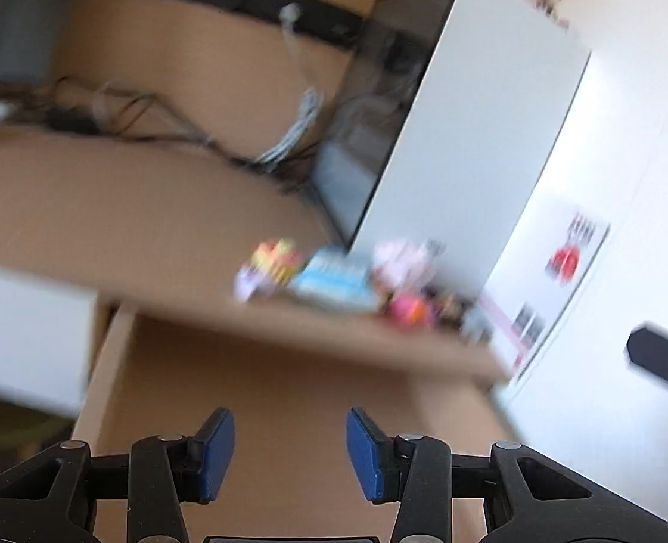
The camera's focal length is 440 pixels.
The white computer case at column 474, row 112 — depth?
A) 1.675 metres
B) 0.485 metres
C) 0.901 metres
B
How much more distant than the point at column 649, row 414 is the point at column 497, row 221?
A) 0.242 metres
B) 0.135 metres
A
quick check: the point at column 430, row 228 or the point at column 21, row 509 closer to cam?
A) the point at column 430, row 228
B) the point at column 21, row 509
B
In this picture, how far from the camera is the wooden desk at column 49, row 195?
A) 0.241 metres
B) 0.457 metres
B
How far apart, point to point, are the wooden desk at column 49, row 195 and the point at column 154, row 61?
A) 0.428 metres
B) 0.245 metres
A
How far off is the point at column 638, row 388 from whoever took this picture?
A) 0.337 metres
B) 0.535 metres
A
